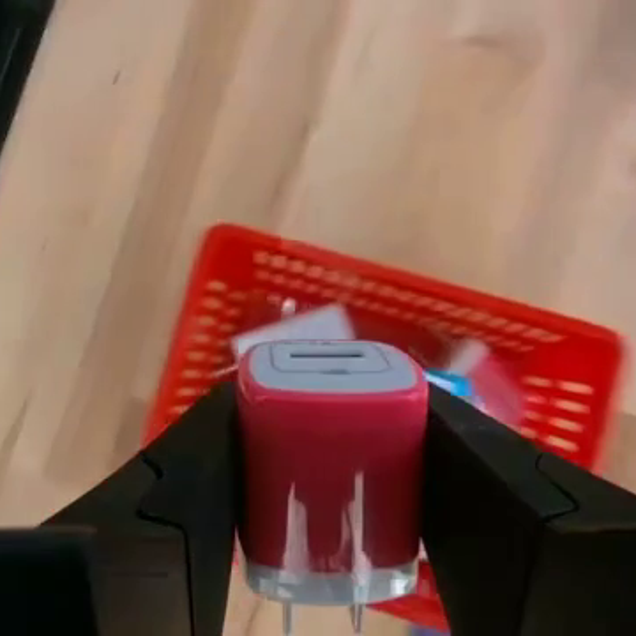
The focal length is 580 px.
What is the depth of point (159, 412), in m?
0.216
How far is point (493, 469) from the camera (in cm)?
7.0
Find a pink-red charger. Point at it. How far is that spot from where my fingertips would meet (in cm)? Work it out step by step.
Where the fingertips would meet: at (333, 410), depth ≈ 10.9 cm
Pink-red charger: at (331, 469), depth ≈ 8.3 cm
Ahead = object depth - fingertip depth = 8.3 - 10.9 = -2.6 cm
Right of the fingertips ≈ -0.3 cm
Down from the fingertips ≈ 0.4 cm
Distance = √(ahead² + right² + down²) = √((-2.6)² + (-0.3)² + 0.4²) = 2.6 cm
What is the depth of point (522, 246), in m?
0.258
